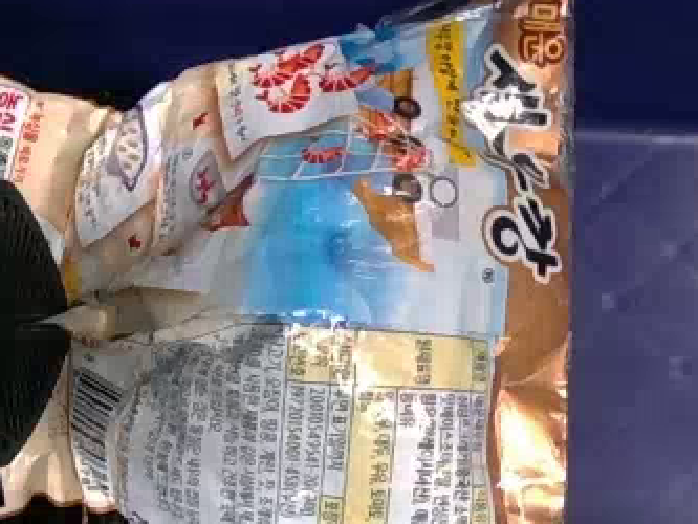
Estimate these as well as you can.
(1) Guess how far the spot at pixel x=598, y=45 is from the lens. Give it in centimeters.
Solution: Roughly 22.3 cm from the viewpoint.
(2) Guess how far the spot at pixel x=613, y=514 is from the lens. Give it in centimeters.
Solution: Roughly 22.7 cm from the viewpoint.
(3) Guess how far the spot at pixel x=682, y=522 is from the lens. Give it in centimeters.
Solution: Roughly 22.5 cm from the viewpoint.
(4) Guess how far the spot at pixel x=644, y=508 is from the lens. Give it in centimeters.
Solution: Roughly 22.7 cm from the viewpoint.
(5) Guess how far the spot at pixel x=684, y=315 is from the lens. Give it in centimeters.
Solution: Roughly 24.1 cm from the viewpoint.
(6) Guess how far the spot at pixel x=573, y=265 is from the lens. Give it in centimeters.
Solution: Roughly 24.7 cm from the viewpoint.
